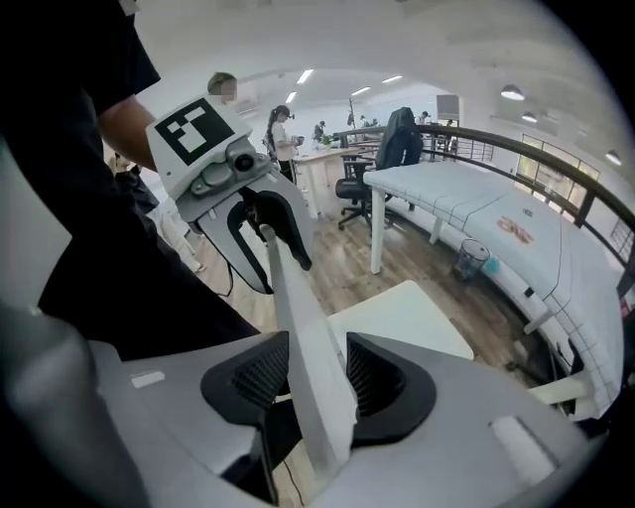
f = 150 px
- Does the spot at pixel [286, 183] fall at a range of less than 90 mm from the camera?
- no
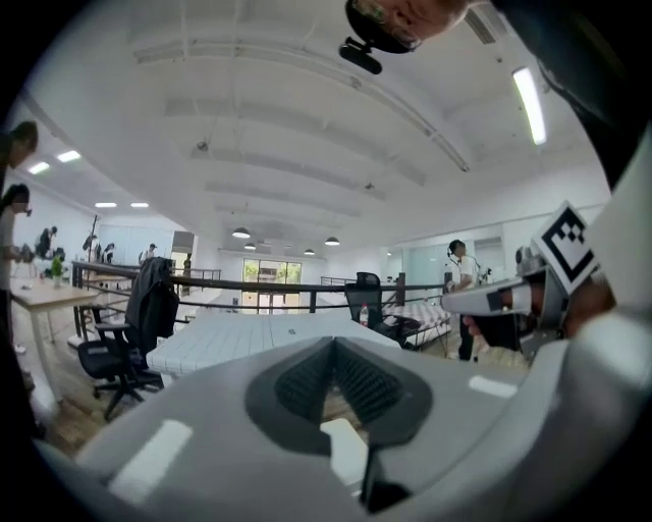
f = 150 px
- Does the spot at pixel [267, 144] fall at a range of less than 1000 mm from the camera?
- no
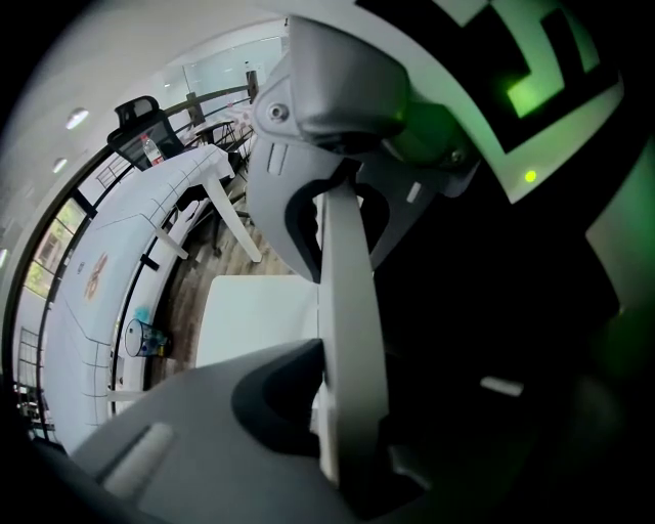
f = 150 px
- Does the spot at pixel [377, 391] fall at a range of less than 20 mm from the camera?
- no
